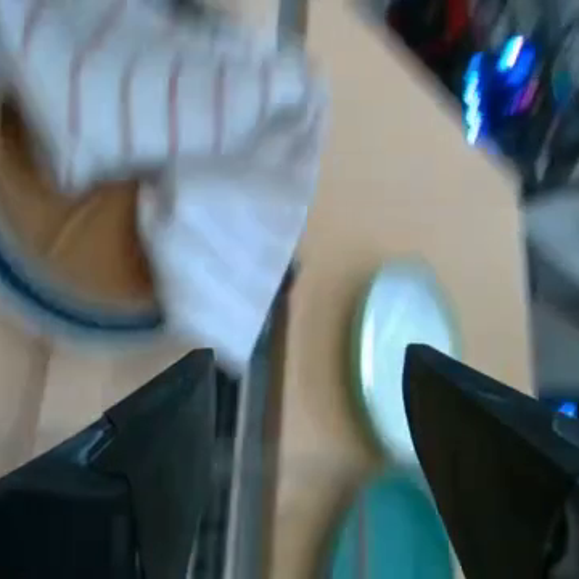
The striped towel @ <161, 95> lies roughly 285 millimeters from the fingertips.
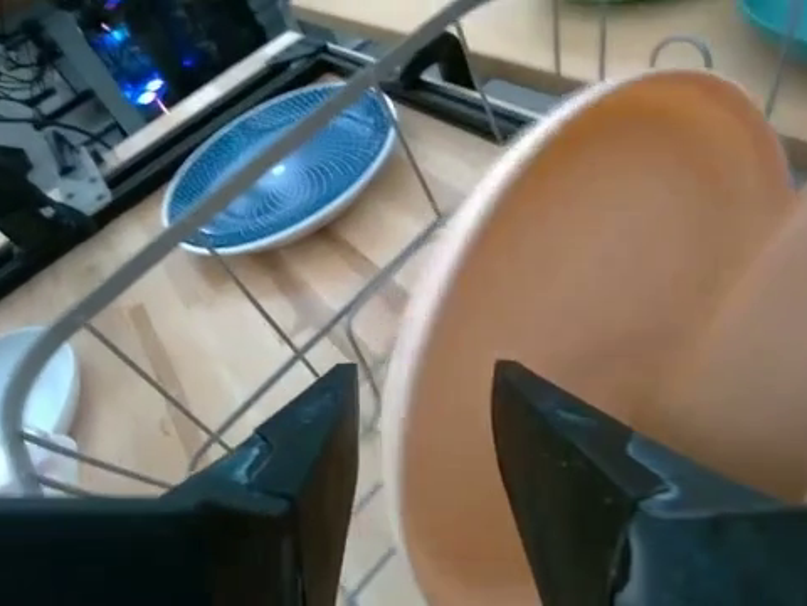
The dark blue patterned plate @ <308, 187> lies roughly 382 millimeters from the fingertips.
